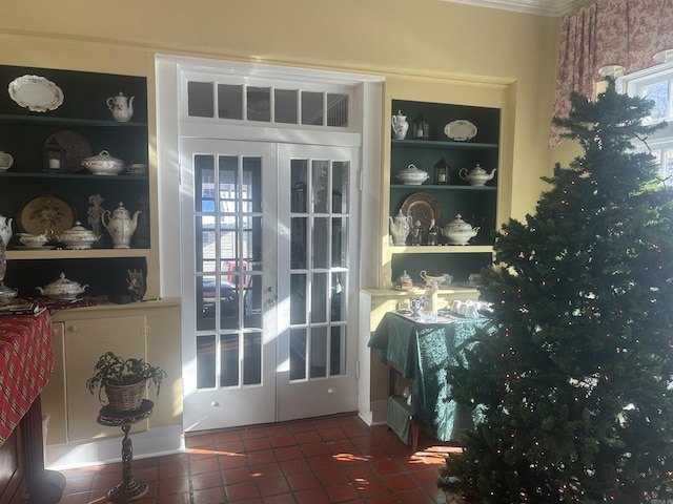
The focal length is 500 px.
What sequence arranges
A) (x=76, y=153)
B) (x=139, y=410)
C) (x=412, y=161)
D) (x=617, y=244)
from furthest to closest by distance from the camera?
(x=412, y=161), (x=76, y=153), (x=139, y=410), (x=617, y=244)

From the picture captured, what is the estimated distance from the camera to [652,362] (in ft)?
5.38

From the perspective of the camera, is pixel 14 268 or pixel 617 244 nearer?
pixel 617 244

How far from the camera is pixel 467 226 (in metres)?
3.93

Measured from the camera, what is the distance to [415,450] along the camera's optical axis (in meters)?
3.24

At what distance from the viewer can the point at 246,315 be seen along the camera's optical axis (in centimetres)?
359

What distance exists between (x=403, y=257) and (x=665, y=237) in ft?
8.07

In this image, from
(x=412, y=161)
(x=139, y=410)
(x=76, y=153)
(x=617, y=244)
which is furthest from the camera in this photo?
(x=412, y=161)

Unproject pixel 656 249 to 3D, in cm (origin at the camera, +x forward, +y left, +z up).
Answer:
(167, -107, 1)

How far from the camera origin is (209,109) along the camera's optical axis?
136 inches

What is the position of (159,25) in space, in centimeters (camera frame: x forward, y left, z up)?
(312, 110, 141)

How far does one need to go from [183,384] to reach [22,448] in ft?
3.51

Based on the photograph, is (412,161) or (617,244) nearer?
(617,244)

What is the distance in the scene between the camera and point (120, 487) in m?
2.73

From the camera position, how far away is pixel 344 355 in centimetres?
384

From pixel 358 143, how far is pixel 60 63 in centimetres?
197

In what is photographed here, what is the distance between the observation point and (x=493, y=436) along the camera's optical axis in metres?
1.86

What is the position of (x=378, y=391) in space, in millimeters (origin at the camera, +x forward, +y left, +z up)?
(3691, -306, -1027)

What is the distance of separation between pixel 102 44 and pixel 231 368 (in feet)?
7.46

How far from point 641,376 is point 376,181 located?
7.90 feet

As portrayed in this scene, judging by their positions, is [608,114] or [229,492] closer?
[608,114]

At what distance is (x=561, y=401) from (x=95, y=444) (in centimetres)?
270

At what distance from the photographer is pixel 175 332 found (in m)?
3.18
